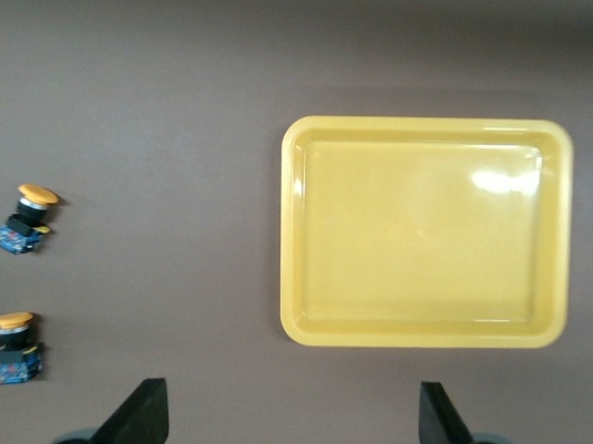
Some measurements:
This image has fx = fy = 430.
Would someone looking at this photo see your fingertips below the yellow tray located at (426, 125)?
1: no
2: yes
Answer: 2
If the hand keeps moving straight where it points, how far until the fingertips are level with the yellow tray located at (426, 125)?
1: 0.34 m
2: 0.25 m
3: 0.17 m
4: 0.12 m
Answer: 1
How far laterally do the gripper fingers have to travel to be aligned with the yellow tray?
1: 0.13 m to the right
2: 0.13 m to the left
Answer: 1
